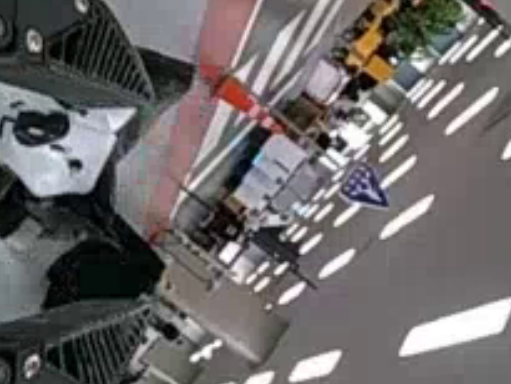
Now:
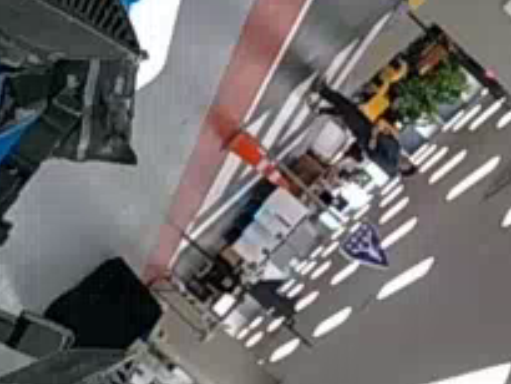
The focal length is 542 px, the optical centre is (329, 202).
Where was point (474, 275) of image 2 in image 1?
[475, 211]
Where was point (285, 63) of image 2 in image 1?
[268, 3]
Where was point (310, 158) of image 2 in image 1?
[305, 100]
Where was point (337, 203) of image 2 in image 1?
[336, 144]
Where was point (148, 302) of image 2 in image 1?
[149, 257]
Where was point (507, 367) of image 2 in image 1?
[509, 302]
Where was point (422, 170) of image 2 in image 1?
[420, 106]
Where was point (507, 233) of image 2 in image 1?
[507, 166]
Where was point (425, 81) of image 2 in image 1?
[418, 12]
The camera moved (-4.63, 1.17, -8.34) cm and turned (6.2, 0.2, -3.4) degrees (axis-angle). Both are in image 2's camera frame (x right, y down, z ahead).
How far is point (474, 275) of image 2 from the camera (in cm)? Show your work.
In image 1: (475, 211)
Lens distortion: small
With the camera's turn undone = (475, 211) rotated by (-6.2, -0.2, 3.4) degrees = (472, 279)
Parallax in y = 279 − 275 = 4 px, too small to triangulate
Estimated depth ≈ 489.4 cm
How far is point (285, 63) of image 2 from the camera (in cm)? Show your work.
In image 1: (268, 3)
Lens distortion: small
With the camera's turn undone = (268, 3) rotated by (-6.2, -0.2, 3.4) degrees = (278, 64)
Parallax in x = 278 − 285 = -7 px, too small to triangulate
Estimated depth ≈ 481.5 cm
